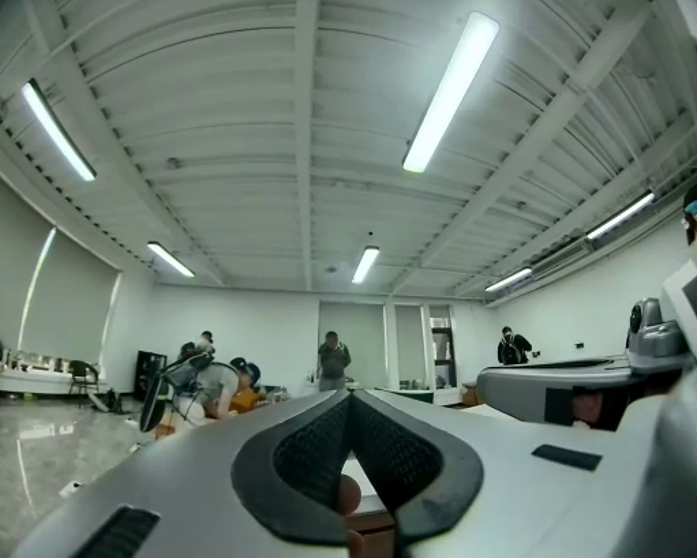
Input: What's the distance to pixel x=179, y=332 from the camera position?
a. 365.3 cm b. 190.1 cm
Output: a
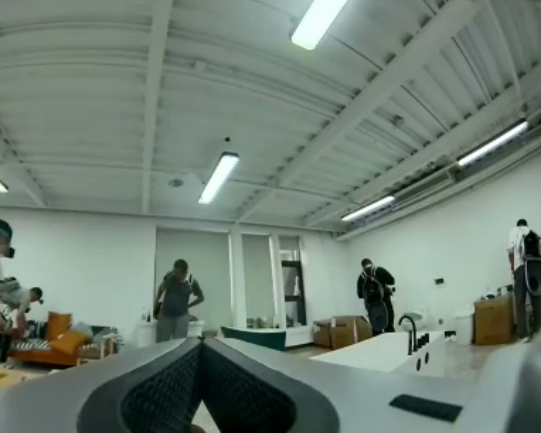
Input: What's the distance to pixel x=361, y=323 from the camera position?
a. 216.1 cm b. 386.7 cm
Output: b
